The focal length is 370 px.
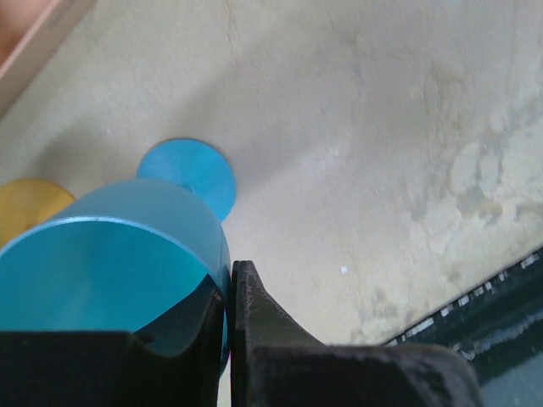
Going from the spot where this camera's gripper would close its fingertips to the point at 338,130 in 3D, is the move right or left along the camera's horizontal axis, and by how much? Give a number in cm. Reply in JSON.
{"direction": "right", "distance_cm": 6.5}

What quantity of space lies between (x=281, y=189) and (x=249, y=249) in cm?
5.8

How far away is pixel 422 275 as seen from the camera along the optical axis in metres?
0.338

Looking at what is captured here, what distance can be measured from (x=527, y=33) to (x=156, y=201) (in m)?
0.298

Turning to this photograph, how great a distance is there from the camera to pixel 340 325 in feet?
1.133

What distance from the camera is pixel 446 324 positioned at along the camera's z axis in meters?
0.358

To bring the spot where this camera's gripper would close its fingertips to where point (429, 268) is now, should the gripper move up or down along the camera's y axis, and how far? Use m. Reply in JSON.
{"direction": "down", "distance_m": 0.033}

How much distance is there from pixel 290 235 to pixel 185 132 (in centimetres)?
11.8

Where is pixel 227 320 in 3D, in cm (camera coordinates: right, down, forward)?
(-1.3, 3.3, 10.4)

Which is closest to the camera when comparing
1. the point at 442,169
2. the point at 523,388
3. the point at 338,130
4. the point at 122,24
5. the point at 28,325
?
the point at 28,325

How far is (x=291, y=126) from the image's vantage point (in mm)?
274

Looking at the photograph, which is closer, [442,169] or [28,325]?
[28,325]

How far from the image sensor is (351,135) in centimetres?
28.2

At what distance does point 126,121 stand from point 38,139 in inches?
2.53

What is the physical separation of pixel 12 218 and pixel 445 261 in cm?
36.2

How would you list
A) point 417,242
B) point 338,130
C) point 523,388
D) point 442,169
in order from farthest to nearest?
point 523,388 > point 417,242 > point 442,169 > point 338,130

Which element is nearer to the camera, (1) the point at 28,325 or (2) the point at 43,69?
(1) the point at 28,325

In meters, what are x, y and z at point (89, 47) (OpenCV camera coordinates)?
(-0.121, -0.104, 0.237)

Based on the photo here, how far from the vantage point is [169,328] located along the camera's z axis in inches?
3.17

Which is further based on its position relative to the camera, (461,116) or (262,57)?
(461,116)

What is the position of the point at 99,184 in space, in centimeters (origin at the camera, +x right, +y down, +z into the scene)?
(-13.0, -1.4, 26.9)

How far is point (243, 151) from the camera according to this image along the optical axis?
275 mm

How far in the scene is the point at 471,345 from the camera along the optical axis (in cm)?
37.0

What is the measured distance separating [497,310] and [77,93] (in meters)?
0.413

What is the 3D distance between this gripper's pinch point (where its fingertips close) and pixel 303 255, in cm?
17.2

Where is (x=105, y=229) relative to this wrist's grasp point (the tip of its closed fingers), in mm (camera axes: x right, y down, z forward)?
(-62, -15, 16)

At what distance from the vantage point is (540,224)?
336mm
